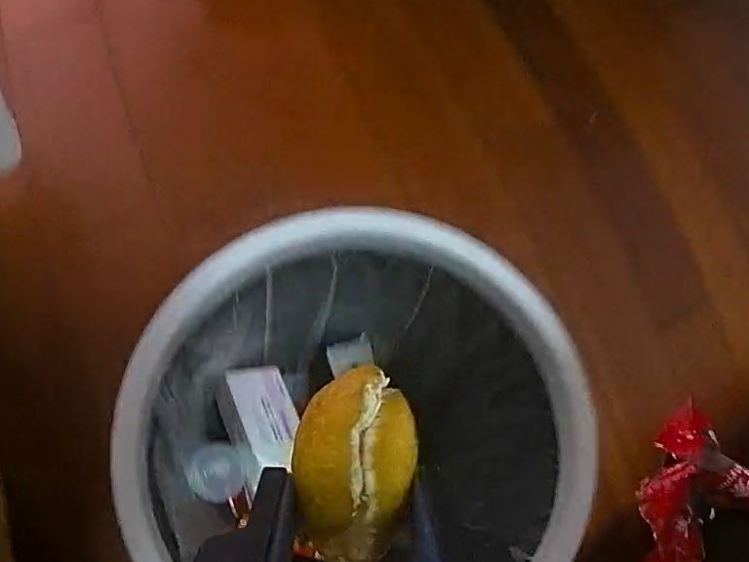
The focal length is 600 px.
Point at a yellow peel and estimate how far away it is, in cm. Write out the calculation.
Pixel: (355, 451)
Endpoints: (293, 461), (417, 461)
Size in the image = 417 − 293 = 124 px
Actual size ≈ 2.4 cm
Distance = focal length × actual size ÷ size in the image = 600 × 2.4 ÷ 124 = 11.6 cm
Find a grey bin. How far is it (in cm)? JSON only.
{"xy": [567, 435], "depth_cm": 31.4}
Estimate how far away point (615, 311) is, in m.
0.66
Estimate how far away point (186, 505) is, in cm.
31.8
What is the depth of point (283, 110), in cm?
61.3
